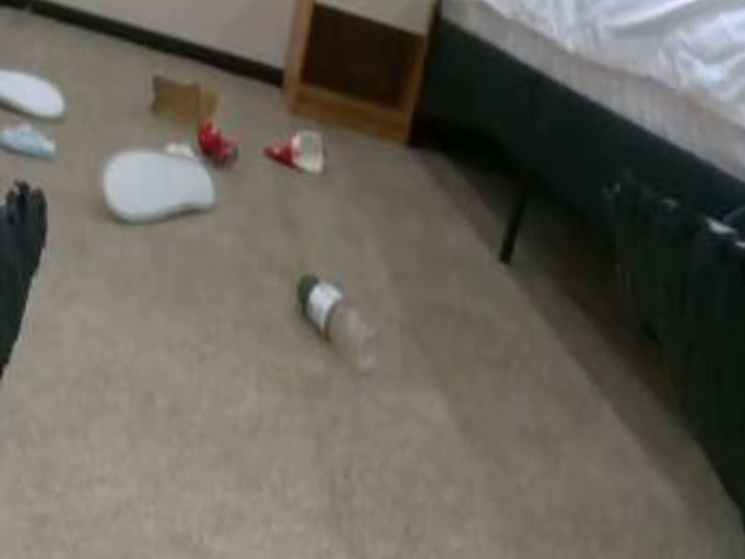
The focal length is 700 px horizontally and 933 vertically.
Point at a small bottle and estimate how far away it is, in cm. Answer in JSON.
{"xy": [340, 324], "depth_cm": 108.5}
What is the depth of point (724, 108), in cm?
102.6
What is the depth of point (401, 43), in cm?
234.3
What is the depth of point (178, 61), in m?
2.50
